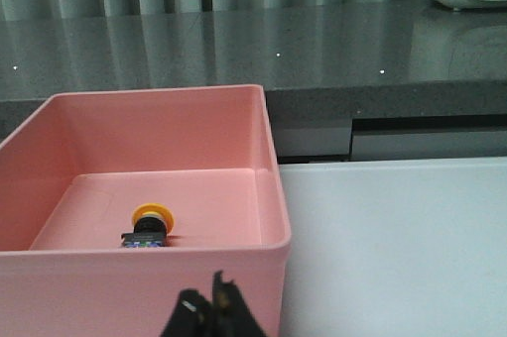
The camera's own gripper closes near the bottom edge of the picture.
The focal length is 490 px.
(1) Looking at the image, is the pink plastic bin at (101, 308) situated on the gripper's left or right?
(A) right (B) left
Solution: B
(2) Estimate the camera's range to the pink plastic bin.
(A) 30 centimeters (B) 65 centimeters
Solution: A
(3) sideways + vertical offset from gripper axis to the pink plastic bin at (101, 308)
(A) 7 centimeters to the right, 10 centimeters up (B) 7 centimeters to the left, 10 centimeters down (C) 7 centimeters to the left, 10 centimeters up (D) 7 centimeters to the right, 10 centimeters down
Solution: B
